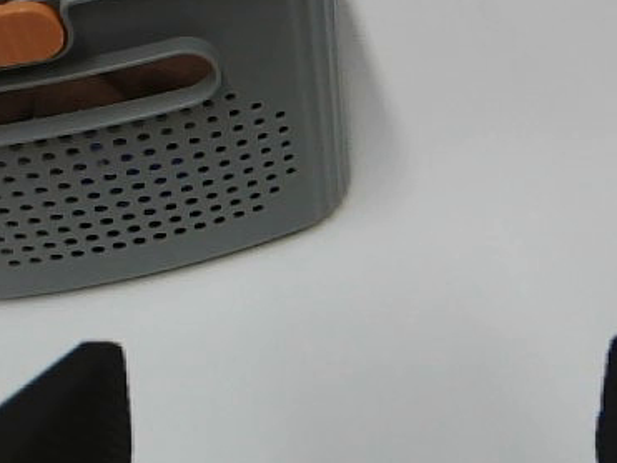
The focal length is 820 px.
if the hand moves 20 in straight ahead, does it still fall short of the grey perforated basket at <115, 167>
1: No
2: Yes
1
Could you tell me how far to the left or right the grey perforated basket at <115, 167> is from the fingers?
1: 4.2 in to the left
2: 4.2 in to the right
1
